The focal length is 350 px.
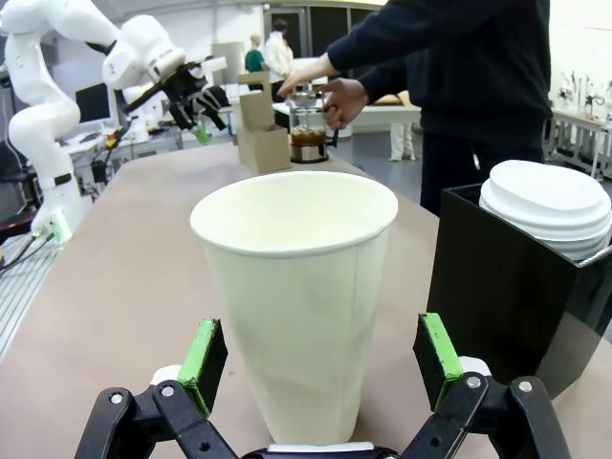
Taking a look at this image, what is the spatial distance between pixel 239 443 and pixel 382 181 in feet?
11.531

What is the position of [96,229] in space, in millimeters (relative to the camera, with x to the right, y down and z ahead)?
(-384, -15, 560)

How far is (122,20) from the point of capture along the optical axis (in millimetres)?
4818

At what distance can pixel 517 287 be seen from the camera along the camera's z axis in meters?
0.162

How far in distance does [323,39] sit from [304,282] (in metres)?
7.074

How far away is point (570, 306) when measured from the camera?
0.434 ft

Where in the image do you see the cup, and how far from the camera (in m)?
(296, 315), 0.126 m

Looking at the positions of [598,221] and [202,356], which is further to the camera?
[598,221]

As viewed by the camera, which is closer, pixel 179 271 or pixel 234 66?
pixel 179 271

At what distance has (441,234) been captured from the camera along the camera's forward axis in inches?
8.80

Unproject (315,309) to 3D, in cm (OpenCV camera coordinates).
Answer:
(0.3, 2.6, 12.6)

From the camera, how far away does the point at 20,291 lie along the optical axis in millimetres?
635

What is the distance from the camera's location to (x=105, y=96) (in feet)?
8.548

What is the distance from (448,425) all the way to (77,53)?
707.4cm

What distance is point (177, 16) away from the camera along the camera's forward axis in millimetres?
5151

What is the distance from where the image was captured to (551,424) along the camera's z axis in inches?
2.53

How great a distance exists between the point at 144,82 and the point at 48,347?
2.110ft
